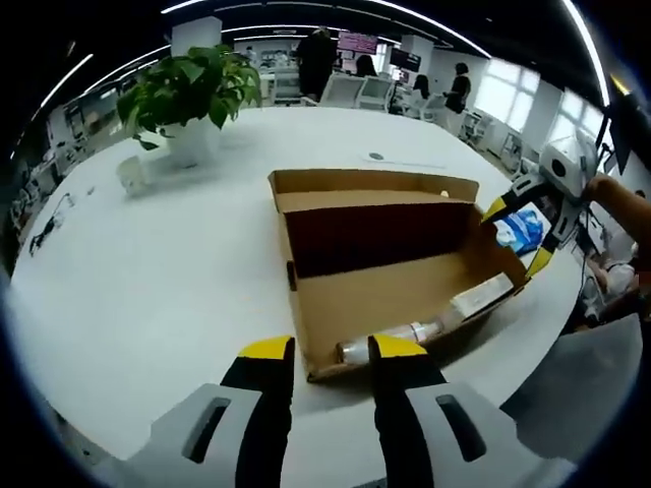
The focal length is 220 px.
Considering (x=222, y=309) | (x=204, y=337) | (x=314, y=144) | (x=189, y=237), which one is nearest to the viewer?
(x=204, y=337)

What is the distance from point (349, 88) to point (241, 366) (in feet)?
7.391

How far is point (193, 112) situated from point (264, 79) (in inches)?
115.40

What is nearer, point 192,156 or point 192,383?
point 192,383

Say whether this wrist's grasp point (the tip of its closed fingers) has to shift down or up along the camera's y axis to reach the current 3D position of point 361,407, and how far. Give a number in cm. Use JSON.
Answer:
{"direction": "down", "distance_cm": 11.6}

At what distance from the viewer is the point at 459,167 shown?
61.7cm

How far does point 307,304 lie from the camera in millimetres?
238

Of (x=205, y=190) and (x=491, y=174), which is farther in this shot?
(x=491, y=174)

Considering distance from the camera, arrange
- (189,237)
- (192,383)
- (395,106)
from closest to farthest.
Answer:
(192,383)
(189,237)
(395,106)

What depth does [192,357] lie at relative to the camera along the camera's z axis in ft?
0.565

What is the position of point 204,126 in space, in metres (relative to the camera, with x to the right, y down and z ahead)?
(-0.288, -0.258, 0.369)

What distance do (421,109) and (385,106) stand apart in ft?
2.163

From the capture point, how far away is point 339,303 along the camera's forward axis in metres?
0.244

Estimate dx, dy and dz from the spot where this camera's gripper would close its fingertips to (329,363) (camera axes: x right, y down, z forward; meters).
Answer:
(-0.002, 0.074, 0.070)

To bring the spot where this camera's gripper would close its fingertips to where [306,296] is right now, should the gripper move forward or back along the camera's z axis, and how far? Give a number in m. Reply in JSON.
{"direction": "forward", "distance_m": 0.121}

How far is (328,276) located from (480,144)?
17.035 ft

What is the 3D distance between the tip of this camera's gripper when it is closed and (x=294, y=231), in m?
0.124

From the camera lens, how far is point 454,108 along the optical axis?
248.4 cm

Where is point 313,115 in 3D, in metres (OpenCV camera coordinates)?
(-0.080, -0.518, 0.774)

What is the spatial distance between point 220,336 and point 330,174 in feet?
0.981

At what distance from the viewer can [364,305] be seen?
0.246 m

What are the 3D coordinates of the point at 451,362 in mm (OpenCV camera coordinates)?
(143, 147, 202)

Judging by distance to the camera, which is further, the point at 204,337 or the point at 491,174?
the point at 491,174

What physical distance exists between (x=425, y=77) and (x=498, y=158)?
9.009 ft

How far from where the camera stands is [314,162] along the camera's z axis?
18.63 inches

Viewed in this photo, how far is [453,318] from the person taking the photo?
0.196 meters

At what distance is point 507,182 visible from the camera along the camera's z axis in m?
0.656
